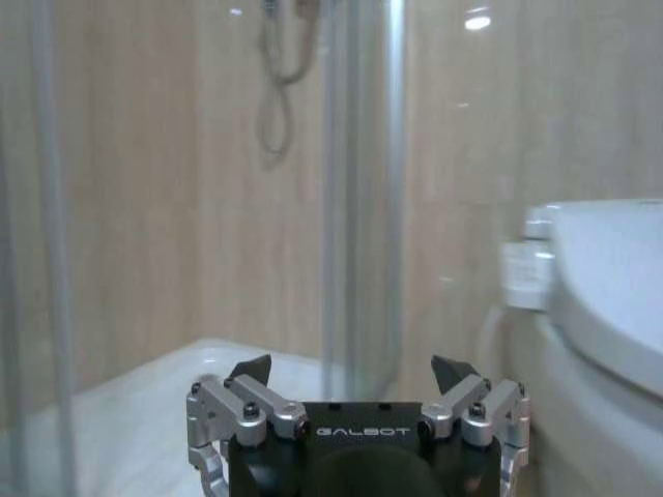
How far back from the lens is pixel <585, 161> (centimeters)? 76.4 centimeters
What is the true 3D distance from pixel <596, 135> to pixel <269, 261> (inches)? 35.4 inches
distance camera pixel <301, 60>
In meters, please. 1.025 meters
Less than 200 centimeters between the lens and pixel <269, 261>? Yes
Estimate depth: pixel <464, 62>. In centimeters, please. 84.6 centimeters
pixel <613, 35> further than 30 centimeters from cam Yes
